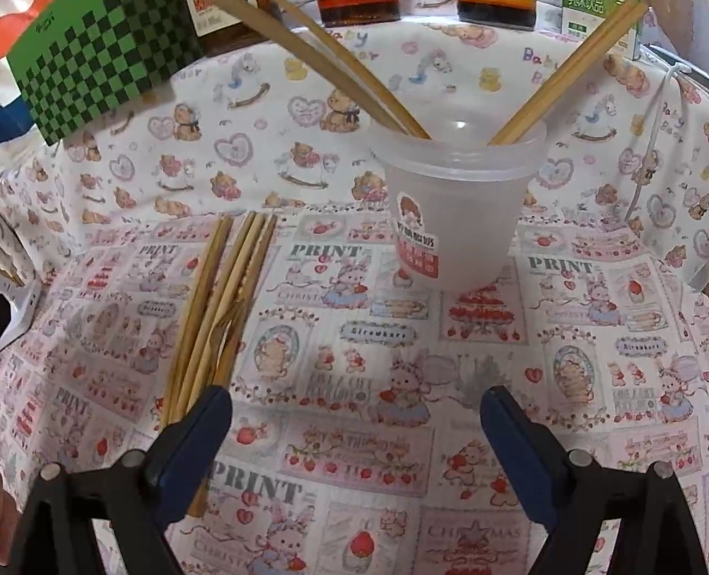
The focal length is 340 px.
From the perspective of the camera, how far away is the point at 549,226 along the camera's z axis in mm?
233

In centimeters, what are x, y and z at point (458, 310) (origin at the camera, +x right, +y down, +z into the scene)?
(6.3, 1.3, 19.5)

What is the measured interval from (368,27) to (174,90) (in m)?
0.156

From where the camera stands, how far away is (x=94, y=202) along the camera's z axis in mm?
297

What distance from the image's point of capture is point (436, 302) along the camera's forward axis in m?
0.201

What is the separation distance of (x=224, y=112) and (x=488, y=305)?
0.783 ft

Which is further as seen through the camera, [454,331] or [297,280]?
[297,280]

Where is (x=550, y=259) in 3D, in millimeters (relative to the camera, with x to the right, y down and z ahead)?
(142, -21, 212)

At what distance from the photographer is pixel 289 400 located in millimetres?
171

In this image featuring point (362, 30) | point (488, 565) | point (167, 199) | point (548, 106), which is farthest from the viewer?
point (167, 199)

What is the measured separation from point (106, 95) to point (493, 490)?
0.371m

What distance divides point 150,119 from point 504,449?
1.069ft

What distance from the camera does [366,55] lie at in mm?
180

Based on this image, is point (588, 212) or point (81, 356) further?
point (588, 212)

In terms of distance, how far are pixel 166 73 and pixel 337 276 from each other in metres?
0.215

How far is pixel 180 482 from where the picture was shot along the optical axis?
0.067m

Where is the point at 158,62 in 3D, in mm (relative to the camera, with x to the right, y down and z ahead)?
(-150, -173, 178)

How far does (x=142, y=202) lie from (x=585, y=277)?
412mm

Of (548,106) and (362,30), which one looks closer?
(548,106)

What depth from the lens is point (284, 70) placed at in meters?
0.193

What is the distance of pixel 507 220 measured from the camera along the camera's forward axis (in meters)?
0.162

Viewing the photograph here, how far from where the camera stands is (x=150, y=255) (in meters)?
0.280

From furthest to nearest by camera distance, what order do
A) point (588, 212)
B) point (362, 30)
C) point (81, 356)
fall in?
point (588, 212) > point (81, 356) > point (362, 30)
